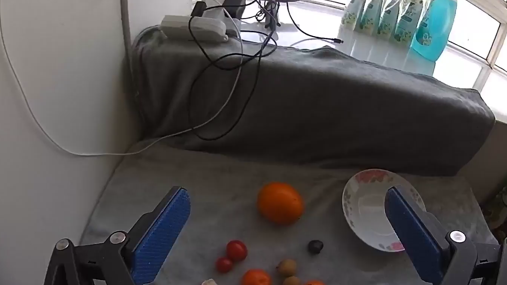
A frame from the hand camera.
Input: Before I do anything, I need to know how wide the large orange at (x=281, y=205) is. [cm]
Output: 7.8 cm
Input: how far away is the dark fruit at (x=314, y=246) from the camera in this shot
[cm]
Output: 32.2 cm
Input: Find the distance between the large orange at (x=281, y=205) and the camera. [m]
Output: 0.347 m
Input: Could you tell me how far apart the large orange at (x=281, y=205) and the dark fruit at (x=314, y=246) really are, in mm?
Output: 85 mm
